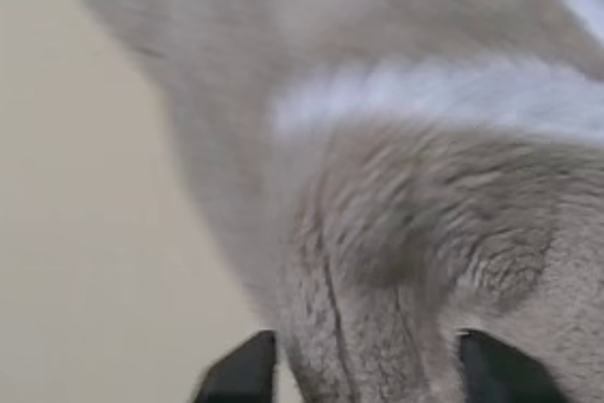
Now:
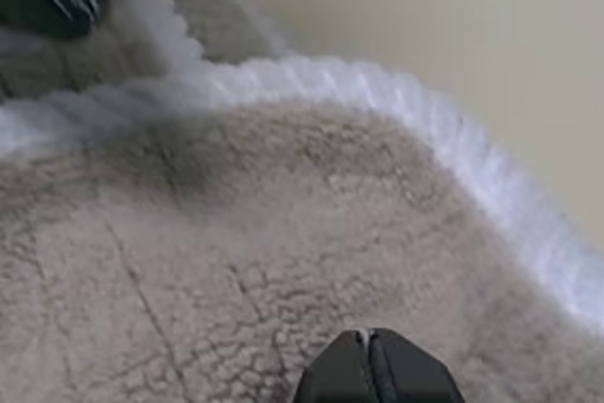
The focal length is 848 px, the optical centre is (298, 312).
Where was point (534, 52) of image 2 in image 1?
out of view
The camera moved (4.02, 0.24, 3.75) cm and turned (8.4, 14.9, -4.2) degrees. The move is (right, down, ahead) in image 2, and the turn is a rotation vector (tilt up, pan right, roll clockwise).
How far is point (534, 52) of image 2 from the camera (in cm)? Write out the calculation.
Same point in image 1: out of view, so can't triangulate
Estimated depth ≈ 19.7 cm
